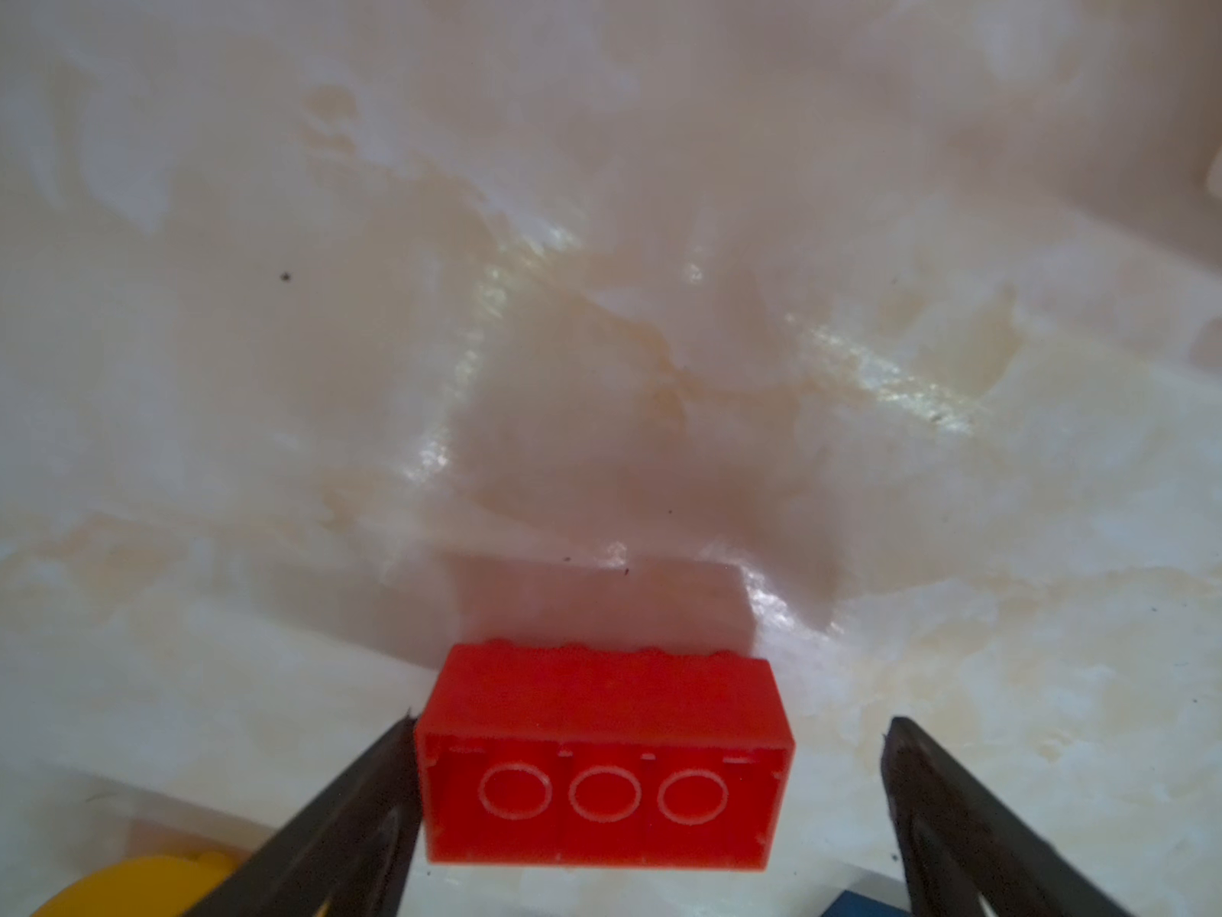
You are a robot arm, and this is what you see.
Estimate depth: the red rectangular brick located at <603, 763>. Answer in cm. I'd estimate 9.1 cm.
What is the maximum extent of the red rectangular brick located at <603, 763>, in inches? About 2.6 in.
